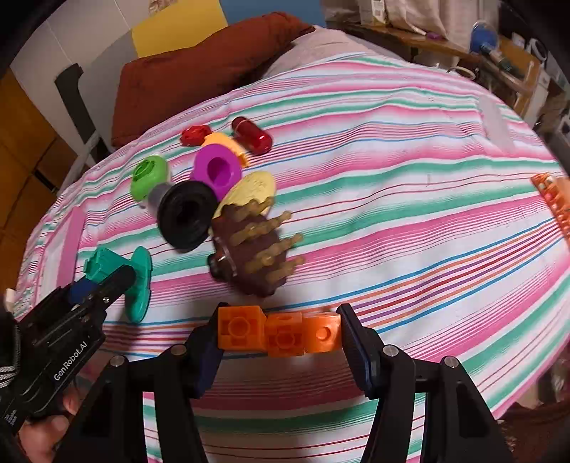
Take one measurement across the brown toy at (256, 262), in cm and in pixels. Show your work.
Actual span ≈ 5.7 cm
Opposite edges: (248, 202), (261, 296)
Apparent span = sqrt((261 - 248)^2 + (296 - 202)^2) = 95 px
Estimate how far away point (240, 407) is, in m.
0.12
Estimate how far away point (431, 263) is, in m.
0.14
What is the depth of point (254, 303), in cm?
15.3
